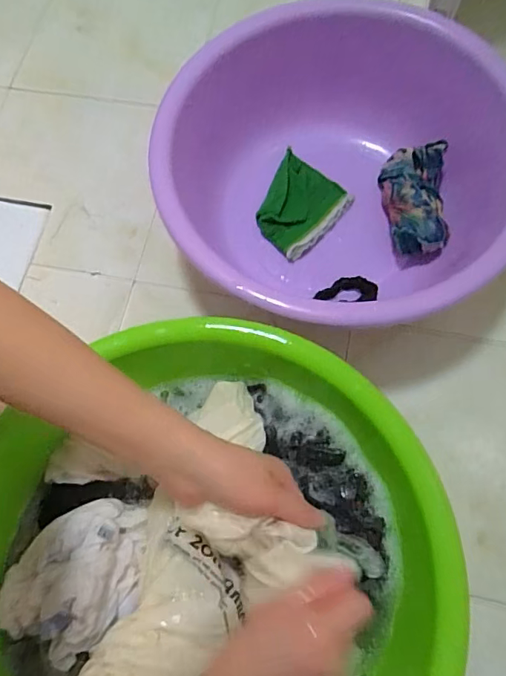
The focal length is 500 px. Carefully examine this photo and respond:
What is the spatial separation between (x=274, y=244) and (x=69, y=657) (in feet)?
1.681

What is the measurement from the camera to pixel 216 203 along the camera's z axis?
644 millimetres

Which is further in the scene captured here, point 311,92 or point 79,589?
point 311,92

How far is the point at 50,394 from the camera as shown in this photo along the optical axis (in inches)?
13.84

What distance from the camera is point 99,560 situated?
45.2 centimetres

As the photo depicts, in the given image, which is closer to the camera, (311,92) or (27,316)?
(27,316)

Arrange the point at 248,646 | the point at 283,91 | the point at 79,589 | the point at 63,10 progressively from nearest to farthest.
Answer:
the point at 248,646, the point at 79,589, the point at 283,91, the point at 63,10

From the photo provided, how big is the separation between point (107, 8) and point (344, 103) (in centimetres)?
48.0

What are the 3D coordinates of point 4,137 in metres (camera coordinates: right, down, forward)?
(-0.399, -0.321, 0.797)

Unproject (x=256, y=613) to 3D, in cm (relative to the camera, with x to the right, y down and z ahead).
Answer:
(0.3, 21.9, 39.6)

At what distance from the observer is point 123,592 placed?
0.466m

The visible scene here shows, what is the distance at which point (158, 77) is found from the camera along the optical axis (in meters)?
0.780

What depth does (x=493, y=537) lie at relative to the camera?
55.0cm

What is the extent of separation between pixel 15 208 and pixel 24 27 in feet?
1.292

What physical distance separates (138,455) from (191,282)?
1.145 feet

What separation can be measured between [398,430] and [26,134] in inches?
28.73

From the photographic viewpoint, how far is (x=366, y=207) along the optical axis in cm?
74.7

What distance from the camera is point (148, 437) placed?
0.365 meters

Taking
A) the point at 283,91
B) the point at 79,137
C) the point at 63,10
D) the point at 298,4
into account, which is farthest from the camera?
the point at 63,10

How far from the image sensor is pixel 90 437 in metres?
0.362

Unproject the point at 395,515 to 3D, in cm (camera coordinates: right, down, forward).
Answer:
(14.0, 17.5, 48.8)

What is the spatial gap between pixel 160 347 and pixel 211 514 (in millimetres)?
176

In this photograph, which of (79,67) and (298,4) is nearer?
(298,4)
